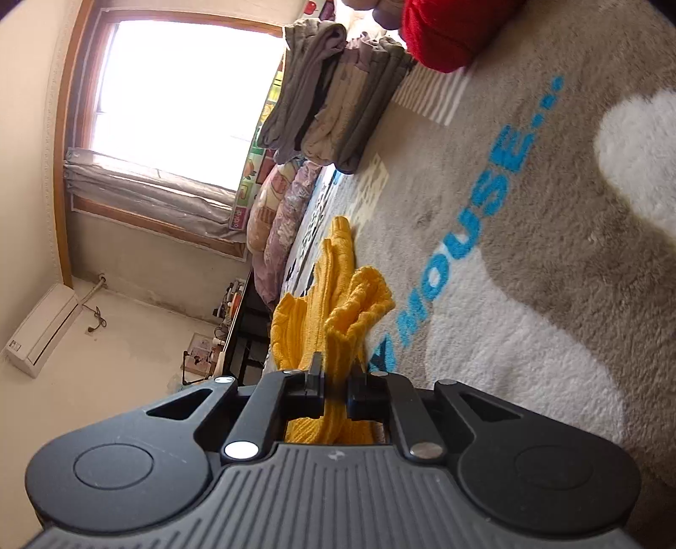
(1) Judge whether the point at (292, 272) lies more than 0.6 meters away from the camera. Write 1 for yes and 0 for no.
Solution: 1
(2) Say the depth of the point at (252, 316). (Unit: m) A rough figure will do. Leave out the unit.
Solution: 2.5
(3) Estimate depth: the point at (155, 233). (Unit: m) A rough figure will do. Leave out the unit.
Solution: 2.0
